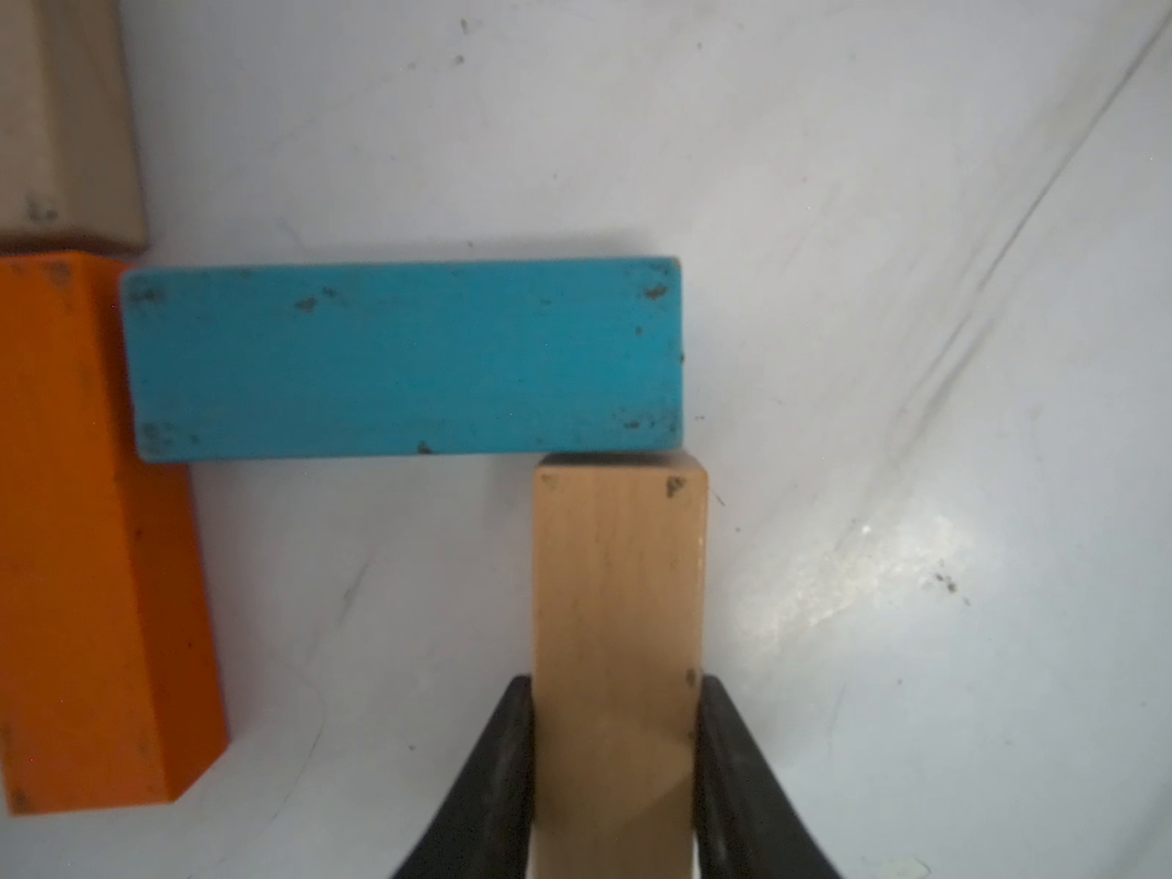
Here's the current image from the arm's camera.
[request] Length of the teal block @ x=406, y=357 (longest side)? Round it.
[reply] 9 cm
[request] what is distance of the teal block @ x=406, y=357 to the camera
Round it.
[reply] 8 cm
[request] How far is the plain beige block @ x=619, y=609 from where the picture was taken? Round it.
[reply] 8 cm
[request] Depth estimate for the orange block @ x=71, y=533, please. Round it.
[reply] 8 cm
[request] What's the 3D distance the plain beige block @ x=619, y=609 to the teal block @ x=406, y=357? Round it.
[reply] 5 cm
